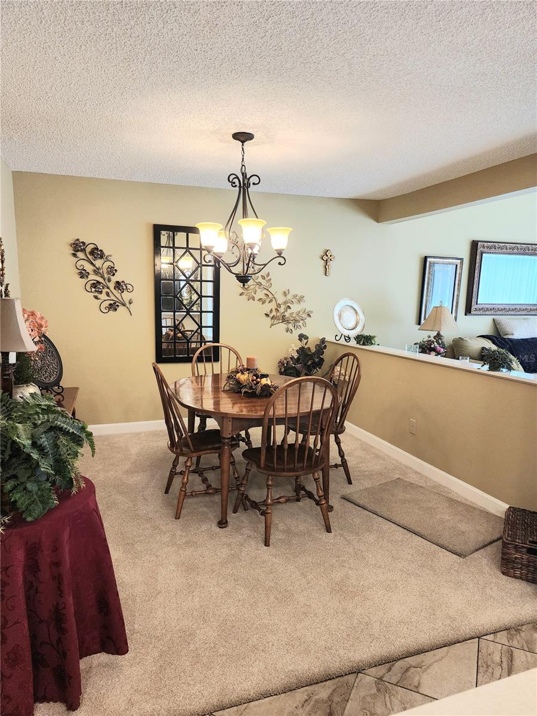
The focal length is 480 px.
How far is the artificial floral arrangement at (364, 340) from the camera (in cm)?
463.2
